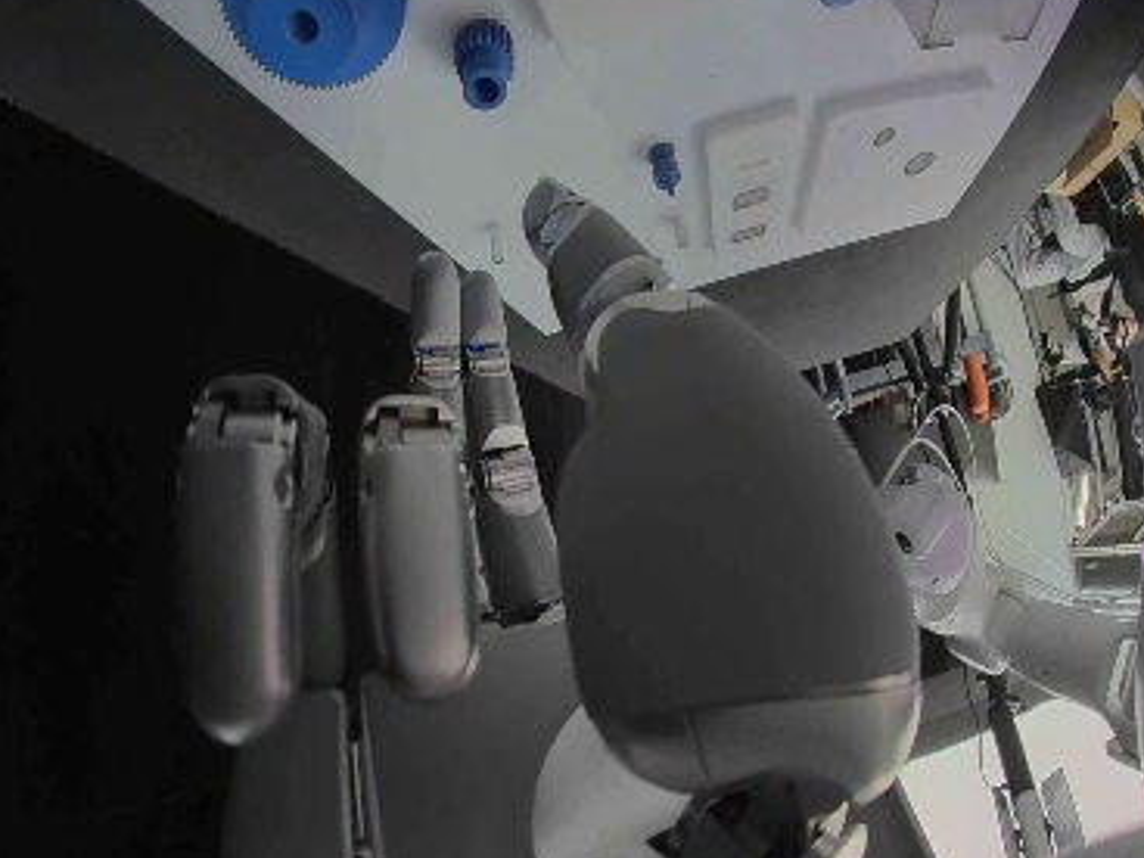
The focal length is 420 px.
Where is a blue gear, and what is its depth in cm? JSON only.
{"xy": [483, 51], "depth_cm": 12.3}
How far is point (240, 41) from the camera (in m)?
0.093
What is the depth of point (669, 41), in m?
0.141
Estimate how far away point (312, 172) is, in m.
0.169
